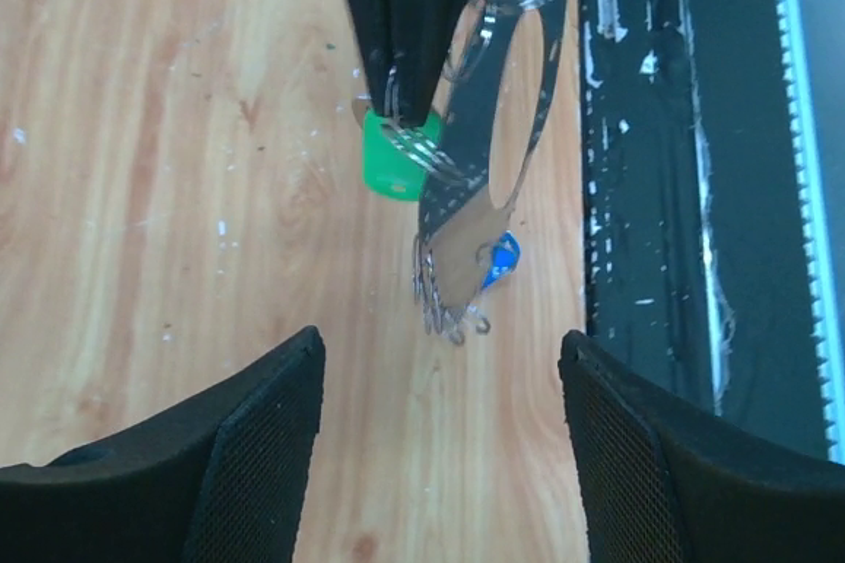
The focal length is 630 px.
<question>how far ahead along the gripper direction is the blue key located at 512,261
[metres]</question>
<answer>0.146 m.</answer>
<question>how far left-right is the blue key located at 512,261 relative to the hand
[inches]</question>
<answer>1.5 in right.</answer>
